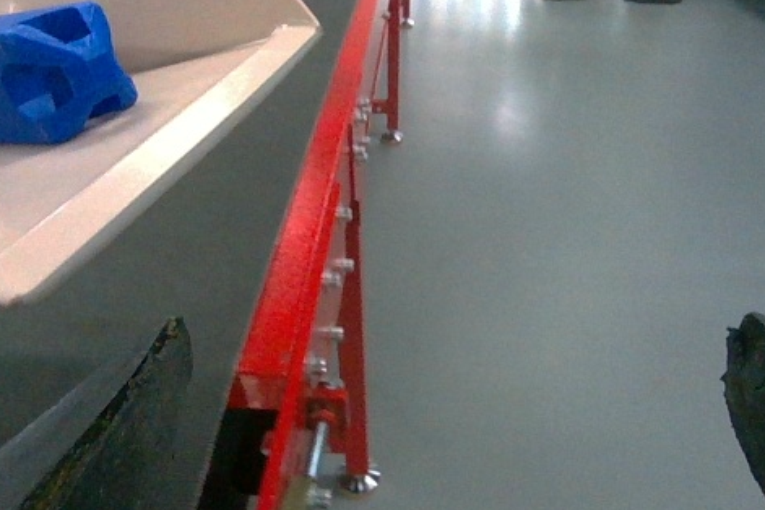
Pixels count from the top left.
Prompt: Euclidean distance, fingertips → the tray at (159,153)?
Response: 0.149 m.

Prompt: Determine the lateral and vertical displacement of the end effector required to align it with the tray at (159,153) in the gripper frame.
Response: Left by 0.085 m, down by 0.023 m.

